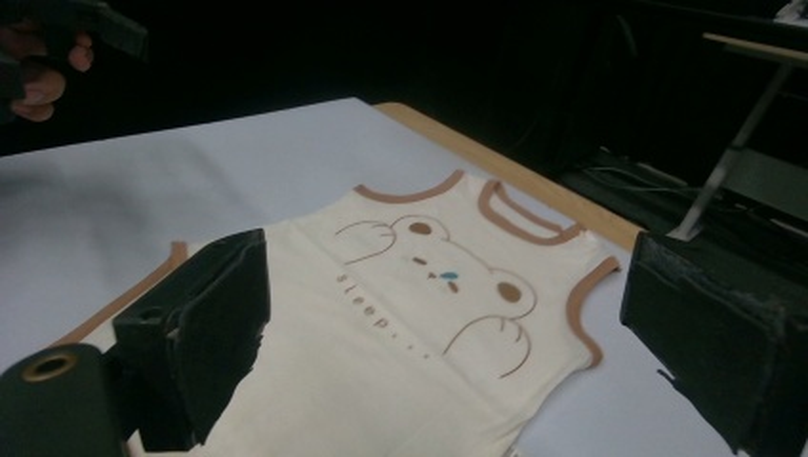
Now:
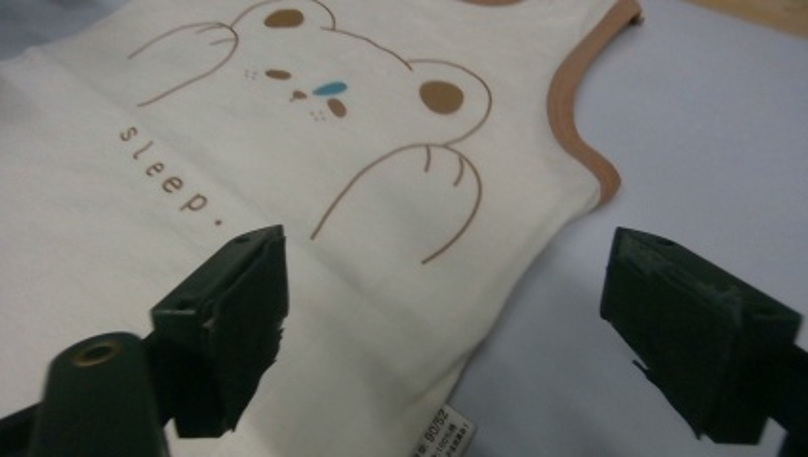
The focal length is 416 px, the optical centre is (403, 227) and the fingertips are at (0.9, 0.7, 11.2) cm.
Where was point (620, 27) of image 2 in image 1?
[608, 272]
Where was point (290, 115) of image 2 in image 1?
[428, 286]
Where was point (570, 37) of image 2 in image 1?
[580, 271]
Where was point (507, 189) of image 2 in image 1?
[544, 348]
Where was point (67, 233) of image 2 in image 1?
[317, 325]
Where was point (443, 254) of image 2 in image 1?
[510, 374]
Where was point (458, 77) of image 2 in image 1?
[518, 282]
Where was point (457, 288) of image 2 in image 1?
[518, 393]
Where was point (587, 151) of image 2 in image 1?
[586, 337]
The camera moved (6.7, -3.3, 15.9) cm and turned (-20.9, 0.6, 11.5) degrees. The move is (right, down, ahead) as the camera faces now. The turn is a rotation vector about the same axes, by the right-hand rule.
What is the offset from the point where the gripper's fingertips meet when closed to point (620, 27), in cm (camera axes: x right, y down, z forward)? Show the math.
Same point in image 1: (608, 272)
Lens distortion: small
With the camera's turn undone = (608, 272) rotated by (20.9, -0.6, -11.5) degrees = (601, 75)
Parallax in y = 75 - 27 = 48 px
Pixels from centre = 75 - 227 = -152 px
Depth = (focal length * move down - pixels from centre * move ahead) / parallax = (416 * (-3.3) - (-152) * 15.9) / 48 = (-1372.8 - (-2416.8)) / 48 = 1044 / 48 = 21.8 cm
Right of the camera ≈ 11.5 cm
Down from the camera ≈ -10.7 cm
From the fingertips = (right, down, depth) - fingertips = (11.5, -10.7, 21.8) - (0.9, 0.7, 11.2) = (10.6, -11.4, 10.6) cm
Would the fingertips close on that exact spot? no
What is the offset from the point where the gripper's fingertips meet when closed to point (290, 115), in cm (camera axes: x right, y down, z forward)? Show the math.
Same point in image 1: (428, 286)
Lens distortion: small
With the camera's turn undone = (428, 286) rotated by (20.9, -0.6, -11.5) degrees = (420, 127)
Parallax in x = 420 - 290 = 130 px
Pixels from centre = 420 - 403 = 17 px
Depth = (focal length * move right - pixels from centre * move ahead) / parallax = (416 * 6.7 - 17 * 15.9) / 130 = (2787.2 - 270.3) / 130 = 2516.9 / 130 = 19.4 cm
Right of the camera = (x - centre x) * depth / focal length = (290 - 403) * 19.4 / 416 = -5.3 cm
Down from the camera = (y - centre y) * depth / focal length = (115 - 227) * 19.4 / 416 = -5.2 cm
From the fingertips = (right, down, depth) - fingertips = (-5.3, -5.2, 19.4) - (0.9, 0.7, 11.2) = (-6.2, -5.9, 8.2) cm
Would the fingertips close on that exact spot? no
